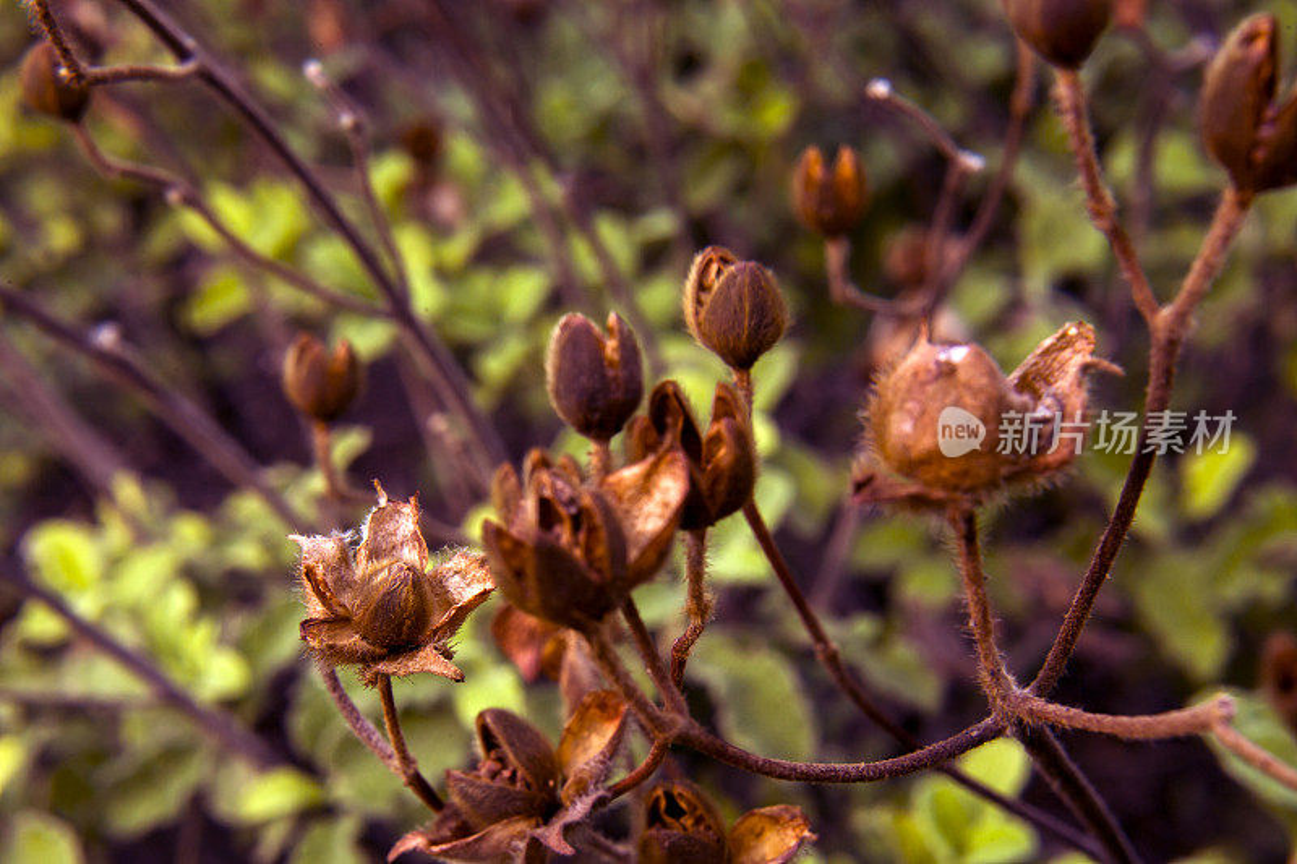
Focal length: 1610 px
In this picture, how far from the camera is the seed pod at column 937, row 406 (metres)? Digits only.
0.095
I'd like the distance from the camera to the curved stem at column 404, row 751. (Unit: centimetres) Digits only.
10.5
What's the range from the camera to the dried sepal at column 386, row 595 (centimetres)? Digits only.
10.2
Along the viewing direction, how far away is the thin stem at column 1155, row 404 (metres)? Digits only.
0.097
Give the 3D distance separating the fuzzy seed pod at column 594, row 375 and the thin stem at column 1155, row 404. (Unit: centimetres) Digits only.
3.6
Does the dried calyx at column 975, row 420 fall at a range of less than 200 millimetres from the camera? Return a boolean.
True
